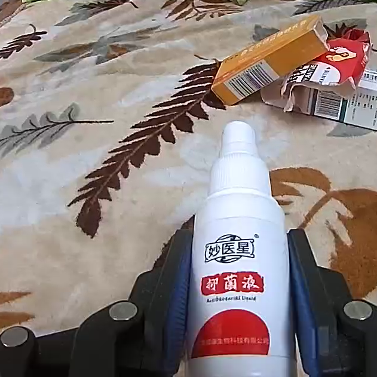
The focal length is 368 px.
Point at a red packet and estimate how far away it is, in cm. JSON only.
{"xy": [337, 62], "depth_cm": 27.1}
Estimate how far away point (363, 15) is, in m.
0.49
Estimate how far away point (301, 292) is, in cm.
8.6
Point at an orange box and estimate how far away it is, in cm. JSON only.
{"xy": [270, 59], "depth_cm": 27.3}
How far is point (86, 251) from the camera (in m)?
0.19
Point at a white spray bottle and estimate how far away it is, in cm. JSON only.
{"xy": [242, 284], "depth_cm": 8.9}
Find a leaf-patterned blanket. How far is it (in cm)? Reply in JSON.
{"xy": [3, 167], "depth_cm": 24.6}
